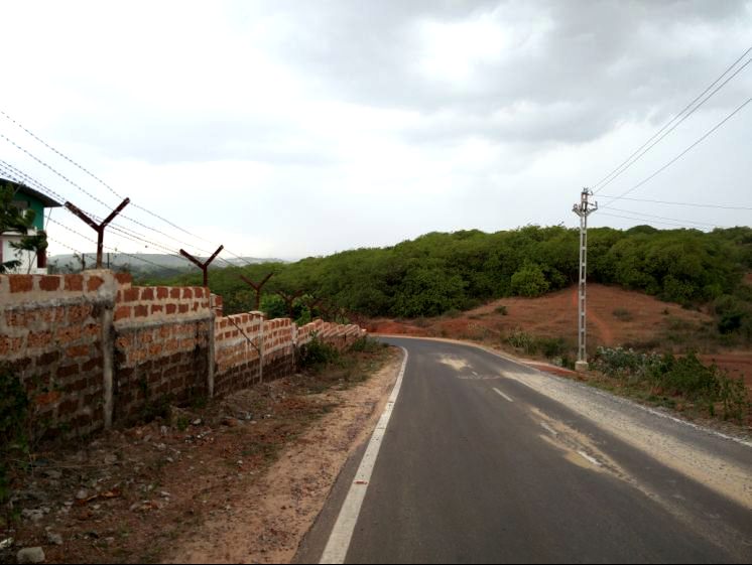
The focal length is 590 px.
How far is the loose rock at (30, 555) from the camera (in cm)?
429.7
